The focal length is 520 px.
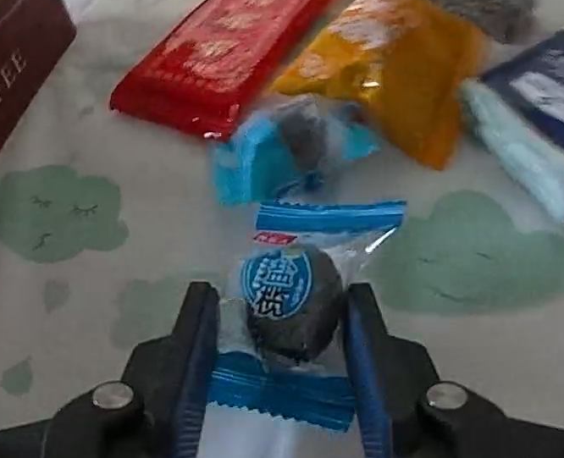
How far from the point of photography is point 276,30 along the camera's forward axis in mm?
209

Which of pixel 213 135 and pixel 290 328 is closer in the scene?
pixel 290 328

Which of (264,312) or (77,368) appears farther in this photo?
(77,368)

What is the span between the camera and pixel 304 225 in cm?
13.3

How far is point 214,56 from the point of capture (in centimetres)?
20.3

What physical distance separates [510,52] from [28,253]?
0.688 feet

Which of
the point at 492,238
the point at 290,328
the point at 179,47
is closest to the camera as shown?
the point at 290,328

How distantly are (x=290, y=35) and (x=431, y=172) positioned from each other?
3.55 inches

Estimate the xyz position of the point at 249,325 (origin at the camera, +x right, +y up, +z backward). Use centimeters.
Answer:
(-0.7, -2.2, -11.6)

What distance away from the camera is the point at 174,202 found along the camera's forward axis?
0.180m

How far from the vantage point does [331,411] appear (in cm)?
11.7

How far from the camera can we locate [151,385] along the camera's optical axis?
0.289ft

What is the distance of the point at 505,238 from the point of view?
0.500 feet

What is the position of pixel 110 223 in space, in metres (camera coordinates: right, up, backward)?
(-0.061, 0.001, -0.178)

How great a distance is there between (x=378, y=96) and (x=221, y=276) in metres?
0.078

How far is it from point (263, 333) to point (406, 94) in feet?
0.324

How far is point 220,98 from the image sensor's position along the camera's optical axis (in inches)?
7.42

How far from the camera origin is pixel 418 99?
0.555 feet

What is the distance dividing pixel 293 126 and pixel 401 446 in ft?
0.363

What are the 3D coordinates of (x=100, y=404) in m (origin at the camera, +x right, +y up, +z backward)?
(-0.030, -0.030, -0.079)

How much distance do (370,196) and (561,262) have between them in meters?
0.066

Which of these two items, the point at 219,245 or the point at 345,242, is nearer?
the point at 345,242

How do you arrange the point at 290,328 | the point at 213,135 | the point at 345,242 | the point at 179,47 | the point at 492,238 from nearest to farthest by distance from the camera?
the point at 290,328 < the point at 345,242 < the point at 492,238 < the point at 213,135 < the point at 179,47
